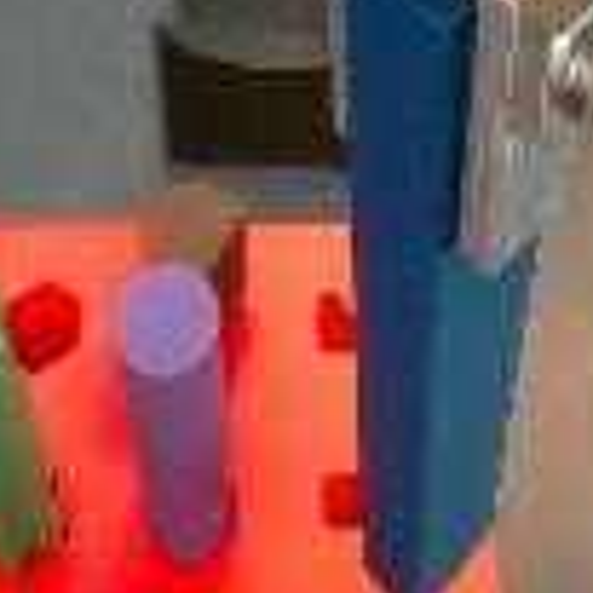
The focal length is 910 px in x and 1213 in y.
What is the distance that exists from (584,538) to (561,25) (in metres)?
0.345

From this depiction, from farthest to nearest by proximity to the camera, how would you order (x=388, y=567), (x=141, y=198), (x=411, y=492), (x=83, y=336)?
(x=141, y=198), (x=83, y=336), (x=388, y=567), (x=411, y=492)

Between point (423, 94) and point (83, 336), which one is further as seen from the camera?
point (83, 336)

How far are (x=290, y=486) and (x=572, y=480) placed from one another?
150mm

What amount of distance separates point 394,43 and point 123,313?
0.174 m

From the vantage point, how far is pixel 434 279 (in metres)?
0.146

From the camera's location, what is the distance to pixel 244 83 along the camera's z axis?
0.478 m

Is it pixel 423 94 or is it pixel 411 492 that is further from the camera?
pixel 411 492

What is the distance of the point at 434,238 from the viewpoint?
0.140 meters

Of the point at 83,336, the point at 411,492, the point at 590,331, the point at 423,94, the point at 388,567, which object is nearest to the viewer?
the point at 423,94

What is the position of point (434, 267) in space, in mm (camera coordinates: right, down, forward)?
(22, -3, 144)

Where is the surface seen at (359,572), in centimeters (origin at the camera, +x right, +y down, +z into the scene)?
(2.5, 8.2, 35.2)

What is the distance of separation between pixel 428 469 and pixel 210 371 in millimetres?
114

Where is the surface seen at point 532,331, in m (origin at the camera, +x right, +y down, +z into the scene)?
(0.125, 0.014, 0.468)

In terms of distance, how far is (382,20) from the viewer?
0.125m

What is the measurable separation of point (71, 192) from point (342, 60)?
38.2 cm

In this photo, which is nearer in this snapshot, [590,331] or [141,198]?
[590,331]

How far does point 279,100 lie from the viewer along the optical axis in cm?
48.5

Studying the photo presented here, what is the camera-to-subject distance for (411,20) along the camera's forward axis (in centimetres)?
12.0

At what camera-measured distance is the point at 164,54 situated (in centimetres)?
47.0

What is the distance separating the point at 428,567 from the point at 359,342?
0.058 meters

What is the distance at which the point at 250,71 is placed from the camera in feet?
1.553

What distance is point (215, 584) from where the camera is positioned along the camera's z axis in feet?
1.147
